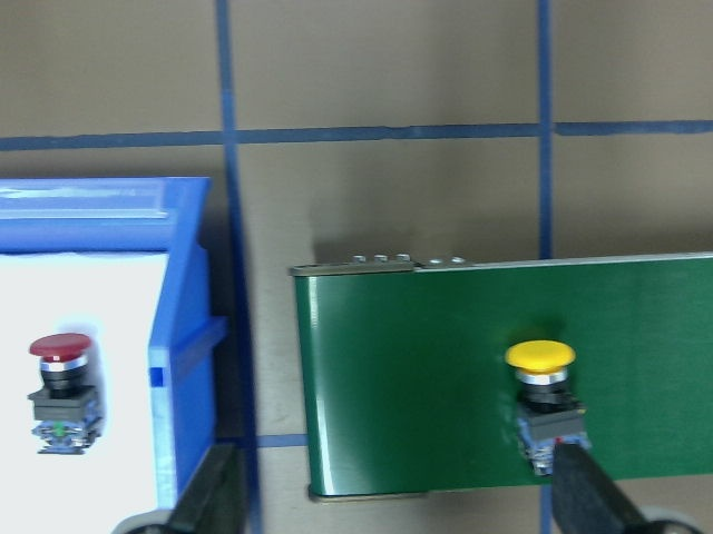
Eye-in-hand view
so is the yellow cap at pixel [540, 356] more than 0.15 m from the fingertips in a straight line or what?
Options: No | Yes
Yes

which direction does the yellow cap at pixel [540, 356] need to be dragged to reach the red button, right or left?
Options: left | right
left

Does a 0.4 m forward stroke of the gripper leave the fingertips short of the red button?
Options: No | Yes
No

